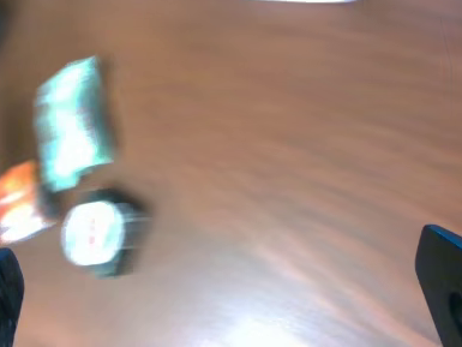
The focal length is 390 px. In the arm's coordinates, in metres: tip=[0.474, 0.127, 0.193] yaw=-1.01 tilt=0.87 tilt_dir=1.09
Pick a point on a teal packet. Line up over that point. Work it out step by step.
Teal packet: at (70, 113)
Spot straight below the gripper: (363, 256)
Offset right in the picture ≈ -0.266 m
Offset up in the picture ≈ 0.136 m
Picture right, in the arm's axes = (cos(yaw), sin(yaw)) = (cos(-1.01), sin(-1.01)) = (0.532, -0.847)
Picture up, in the arm's axes = (-sin(yaw), cos(yaw)) = (0.847, 0.532)
Move = offset right × picture right + offset up × picture up = -0.266 × (0.532, -0.847) + 0.136 × (0.847, 0.532) = (-0.026, 0.298) m
Goal = tip + move = (0.474, 0.127) + (-0.026, 0.298) = (0.448, 0.425) m
Distance to move = √((-0.026)² + 0.298²) = 0.299 m
Lined up before the move (within 0.02 m)? 0.299 ≥ 0.02, so no
